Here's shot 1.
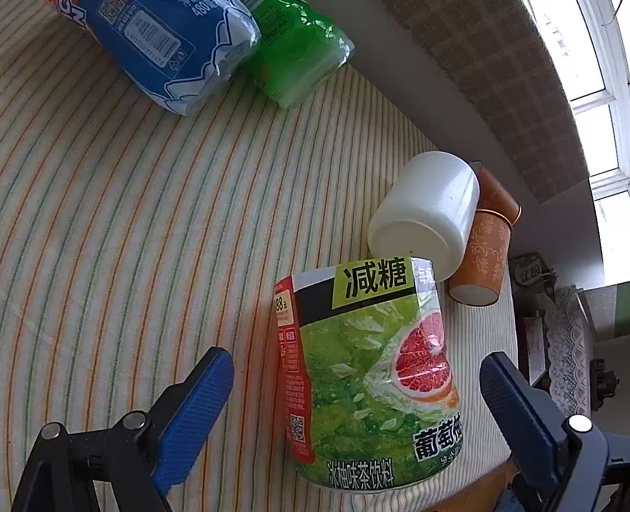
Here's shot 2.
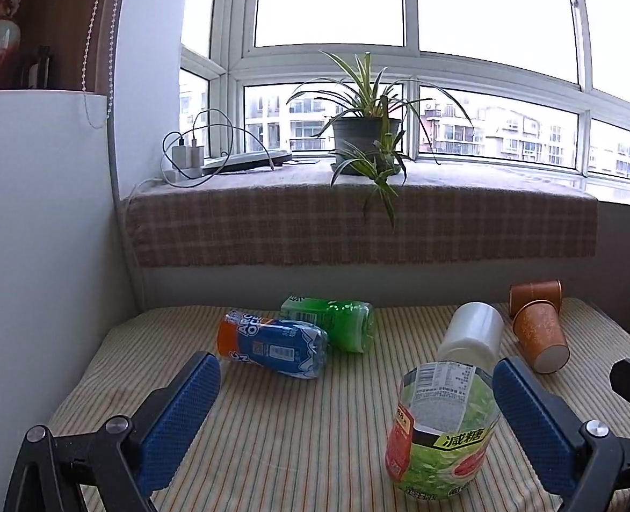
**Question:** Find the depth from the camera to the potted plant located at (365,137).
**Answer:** 603 mm

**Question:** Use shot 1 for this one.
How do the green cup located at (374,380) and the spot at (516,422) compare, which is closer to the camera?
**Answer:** the spot at (516,422)

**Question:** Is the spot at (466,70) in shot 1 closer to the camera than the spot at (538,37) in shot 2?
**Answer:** yes

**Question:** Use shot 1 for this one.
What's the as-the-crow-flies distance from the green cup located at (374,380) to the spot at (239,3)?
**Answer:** 176 mm

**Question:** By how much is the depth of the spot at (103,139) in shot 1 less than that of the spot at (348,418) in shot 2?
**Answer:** 181 mm

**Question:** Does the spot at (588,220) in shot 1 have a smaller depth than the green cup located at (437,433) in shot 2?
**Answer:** no

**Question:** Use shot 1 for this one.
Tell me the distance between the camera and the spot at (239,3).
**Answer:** 120 mm

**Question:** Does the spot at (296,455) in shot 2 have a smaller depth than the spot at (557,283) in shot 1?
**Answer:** yes

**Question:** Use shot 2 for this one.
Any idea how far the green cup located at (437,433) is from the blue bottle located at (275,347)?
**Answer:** 215 mm

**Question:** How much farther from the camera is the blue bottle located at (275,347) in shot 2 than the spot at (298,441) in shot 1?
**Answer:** 230 mm

